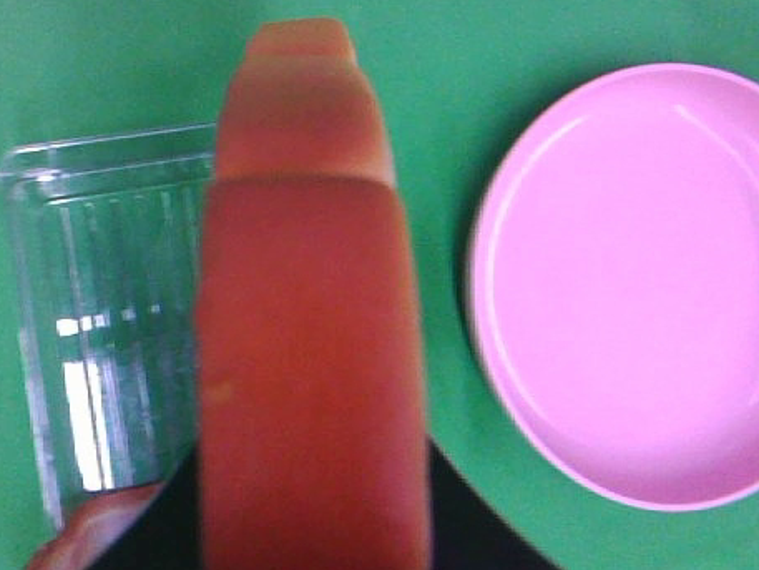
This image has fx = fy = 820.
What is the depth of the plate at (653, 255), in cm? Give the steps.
Real size: about 20.4 cm
Edge pixels: (653, 65), (653, 507)
Size in pixels = 507 - 65 = 442 px
Depth = focal length * real size / size in pixels = 820 * 20.4 / 442 = 37.8 cm
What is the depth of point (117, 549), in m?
0.081
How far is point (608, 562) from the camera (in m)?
0.411
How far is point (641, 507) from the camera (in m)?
0.377
